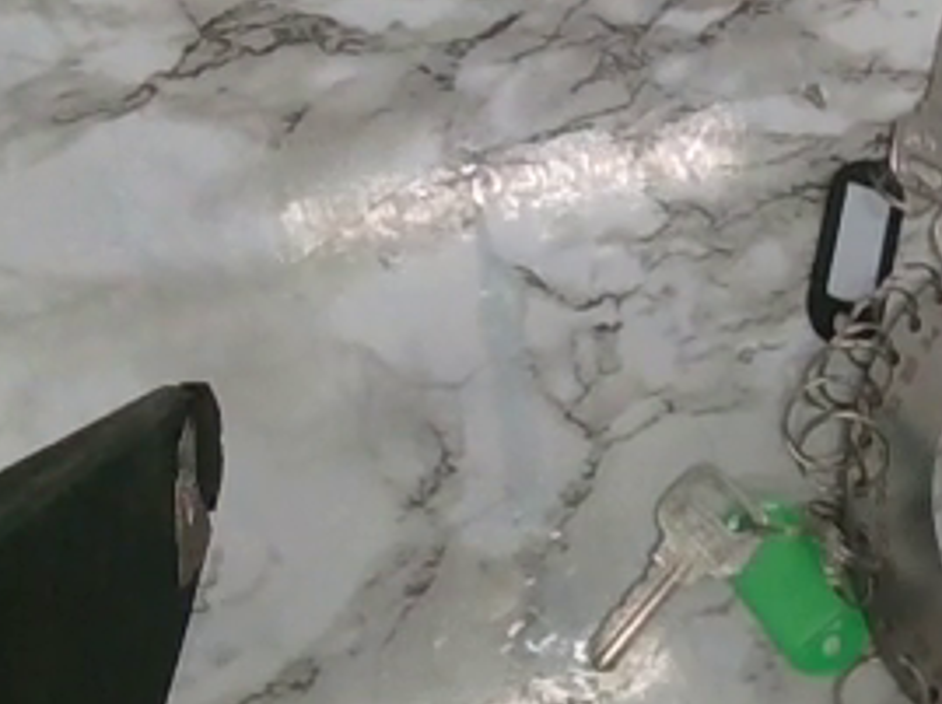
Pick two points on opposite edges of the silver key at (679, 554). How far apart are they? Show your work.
True size ~ 4.8 cm
Edge pixels: (585, 649), (731, 503)
Size in the image = sqrt((731 - 585)**2 + (649 - 503)**2) = 206 px
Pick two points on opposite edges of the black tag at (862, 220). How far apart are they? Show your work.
True size ~ 4.1 cm
Edge pixels: (843, 316), (874, 162)
Size in the image = sqrt((874 - 843)**2 + (316 - 162)**2) = 157 px
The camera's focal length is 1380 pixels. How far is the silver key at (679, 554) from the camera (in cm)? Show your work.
Depth = focal length * true size / size in the image = 1380 * 4.8 / 206 = 32.2 cm
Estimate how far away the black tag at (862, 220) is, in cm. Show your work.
Depth = focal length * true size / size in the image = 1380 * 4.1 / 157 = 36.0 cm
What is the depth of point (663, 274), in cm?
33.0
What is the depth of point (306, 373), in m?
0.292
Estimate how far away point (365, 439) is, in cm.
29.5
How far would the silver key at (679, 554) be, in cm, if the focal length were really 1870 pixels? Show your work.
Depth = focal length * true size / size in the image = 1870 * 4.8 / 206 = 43.6 cm
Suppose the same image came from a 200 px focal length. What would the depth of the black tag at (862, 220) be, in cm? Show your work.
Depth = focal length * true size / size in the image = 200 * 4.1 / 157 = 5.2 cm
